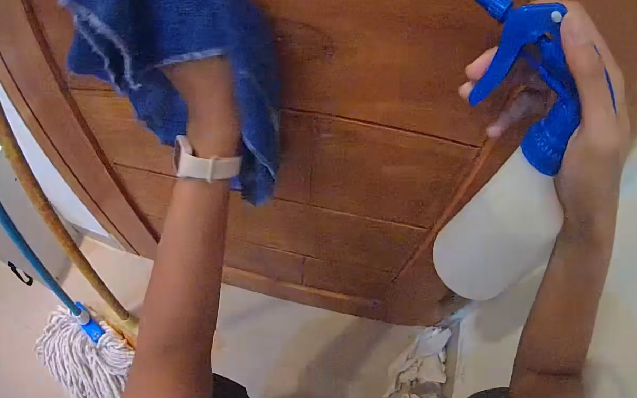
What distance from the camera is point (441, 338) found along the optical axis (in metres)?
0.681

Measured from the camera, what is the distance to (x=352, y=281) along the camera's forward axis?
1.962 ft

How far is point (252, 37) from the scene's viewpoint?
0.205 metres

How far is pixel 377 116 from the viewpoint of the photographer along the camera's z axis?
0.277 meters

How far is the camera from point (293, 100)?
0.277m

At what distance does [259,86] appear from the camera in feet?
0.749

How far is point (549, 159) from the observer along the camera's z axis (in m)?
0.157

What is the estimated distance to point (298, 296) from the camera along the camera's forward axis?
0.700m

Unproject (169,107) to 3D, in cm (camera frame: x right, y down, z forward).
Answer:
(-15.3, -9.4, 30.2)

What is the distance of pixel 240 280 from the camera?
67.6 cm

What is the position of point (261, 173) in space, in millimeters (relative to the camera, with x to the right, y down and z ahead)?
(-50, -23, 284)
